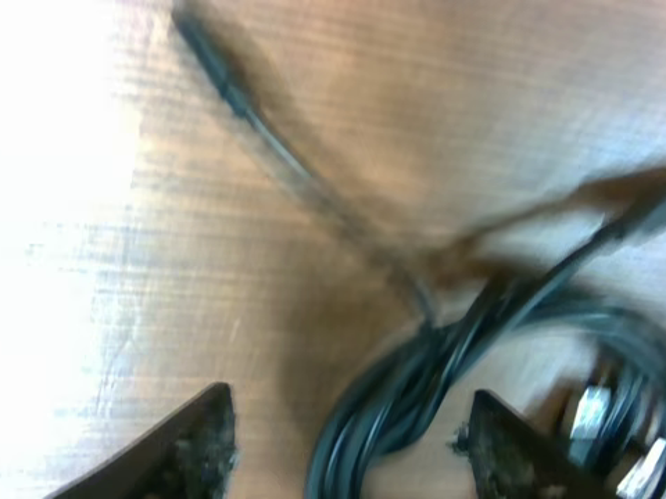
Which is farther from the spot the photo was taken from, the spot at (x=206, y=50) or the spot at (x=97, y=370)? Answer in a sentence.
Between the spot at (x=206, y=50) and the spot at (x=97, y=370), the greater distance from the camera belongs to the spot at (x=97, y=370).
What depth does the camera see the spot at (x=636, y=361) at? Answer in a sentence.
The spot at (x=636, y=361) has a depth from the camera of 13.2 cm.
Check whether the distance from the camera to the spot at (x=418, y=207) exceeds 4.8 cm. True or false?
True
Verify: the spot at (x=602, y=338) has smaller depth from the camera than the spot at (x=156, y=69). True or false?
False
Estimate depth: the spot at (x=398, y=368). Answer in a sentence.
The spot at (x=398, y=368) lies at roughly 11.9 cm from the camera.
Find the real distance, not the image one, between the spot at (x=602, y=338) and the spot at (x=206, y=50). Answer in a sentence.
The estimated distance from the spot at (x=206, y=50) to the spot at (x=602, y=338) is 13.1 cm.
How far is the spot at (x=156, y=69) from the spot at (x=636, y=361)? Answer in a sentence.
The actual distance between the spot at (x=156, y=69) and the spot at (x=636, y=361) is close to 15.2 cm.
